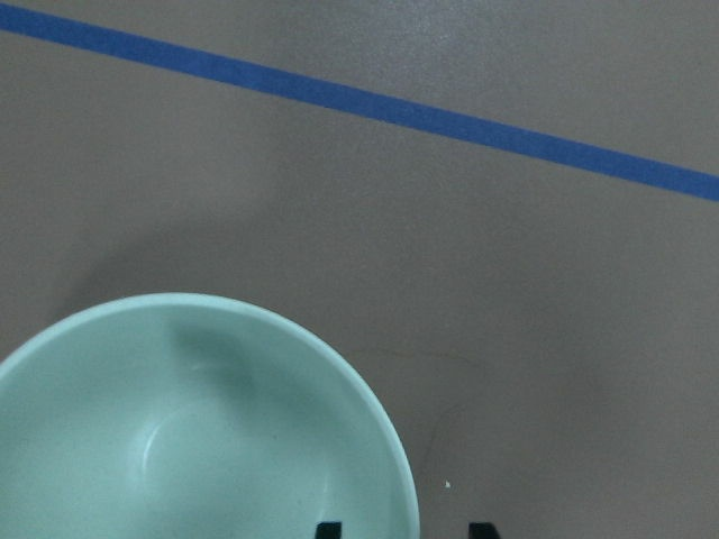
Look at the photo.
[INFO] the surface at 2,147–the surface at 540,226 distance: 211 mm.
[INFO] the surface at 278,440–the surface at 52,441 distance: 75 mm.
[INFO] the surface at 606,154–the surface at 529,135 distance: 32 mm.
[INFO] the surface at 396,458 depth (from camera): 150 mm.
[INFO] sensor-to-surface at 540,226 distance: 206 mm.
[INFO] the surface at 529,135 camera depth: 207 mm.
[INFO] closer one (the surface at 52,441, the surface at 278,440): The surface at 52,441.
